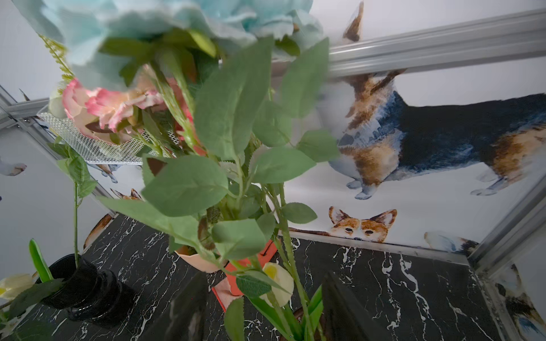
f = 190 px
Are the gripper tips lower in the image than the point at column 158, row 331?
no
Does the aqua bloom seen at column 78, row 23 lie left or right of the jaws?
left
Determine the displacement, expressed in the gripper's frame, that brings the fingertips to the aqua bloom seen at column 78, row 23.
5.6 cm to the left, then 10.0 cm up, then 0.6 cm forward
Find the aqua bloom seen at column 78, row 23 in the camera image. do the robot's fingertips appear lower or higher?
lower
